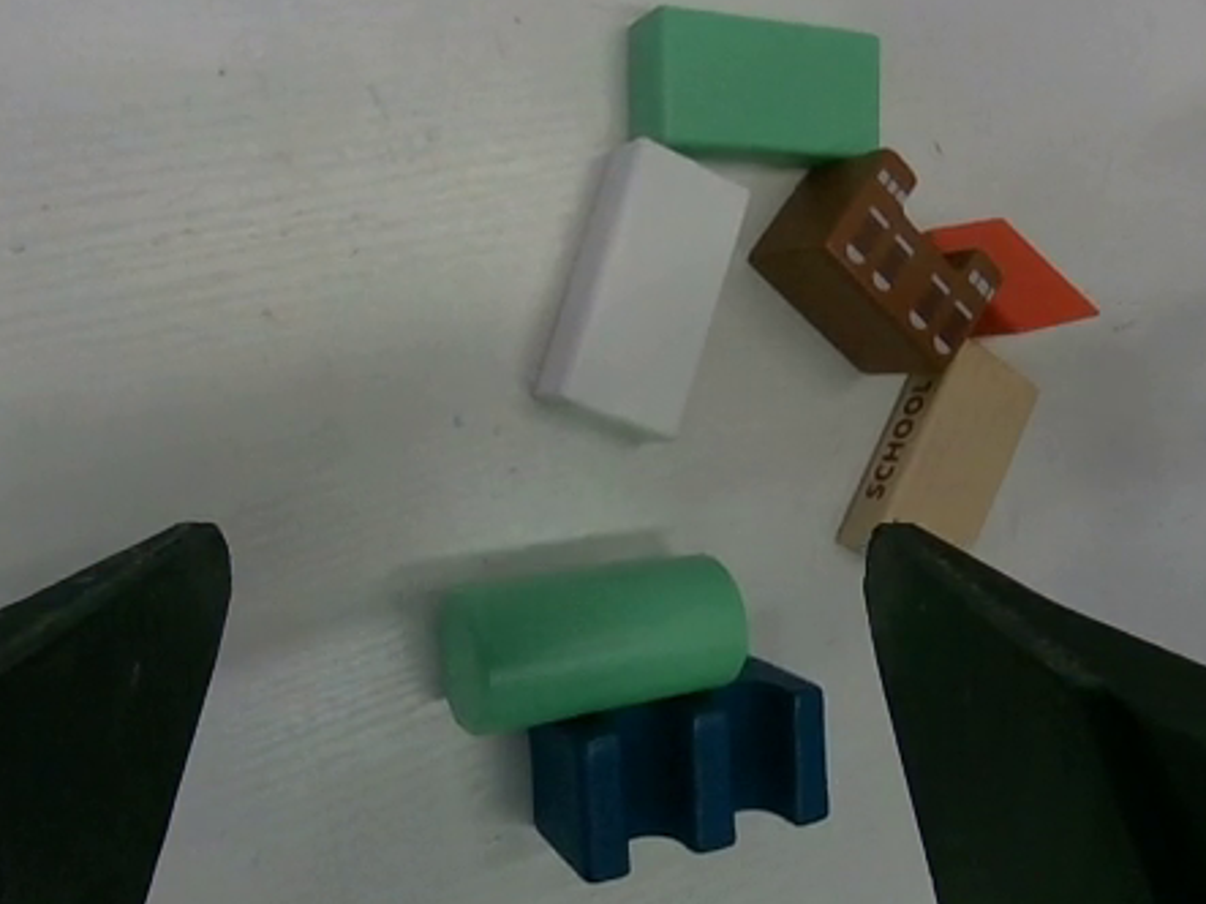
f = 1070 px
<question>Cutting the photo along a vertical line between the plank seen at (946, 442) and the brick seen at (755, 83), which half, right or left, would the plank seen at (946, 442) end up in?</question>
<answer>Right</answer>
<question>Would a robot be mistaken if it reported that the cylinder seen at (592, 638) appears left of the plank seen at (946, 442) in the camera image?</question>
<answer>No</answer>
<question>Excluding the object nearer the right edge of the view, which one remains, the cylinder seen at (592, 638) or the windowed block seen at (864, 257)?</question>
<answer>The cylinder</answer>
<question>If a level laser beam moves upward across the image from its bottom, which of the notched block seen at (679, 774) or the brick seen at (755, 83) does it cross first?</question>
<answer>The notched block</answer>
<question>If the robot visits the tile seen at (1014, 279) first and then the notched block seen at (679, 774), which way does it travel between them, left or right?</question>
<answer>Left</answer>
<question>Counting pixel columns from the left edge, does the slab seen at (643, 287) sit in a lower-numbered column than the windowed block seen at (864, 257)?</question>
<answer>Yes</answer>
